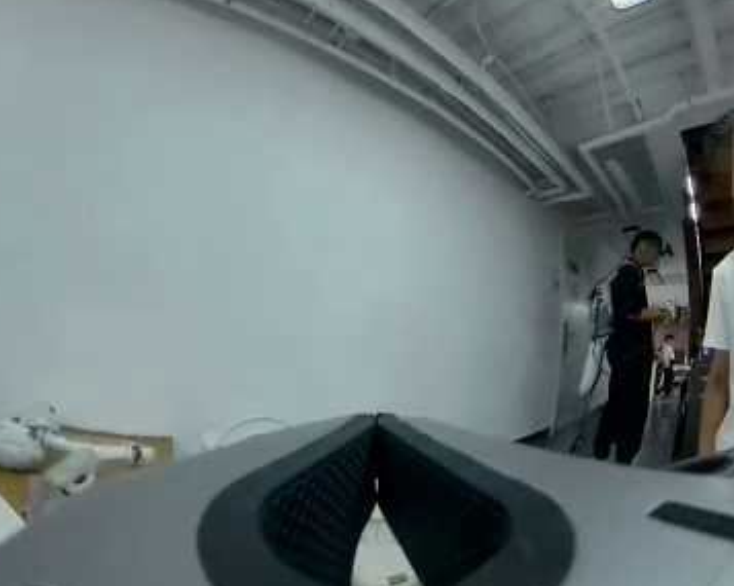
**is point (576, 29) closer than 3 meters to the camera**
Yes.

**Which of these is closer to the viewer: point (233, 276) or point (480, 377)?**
Point (233, 276).

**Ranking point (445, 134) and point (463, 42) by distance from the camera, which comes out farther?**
Point (445, 134).

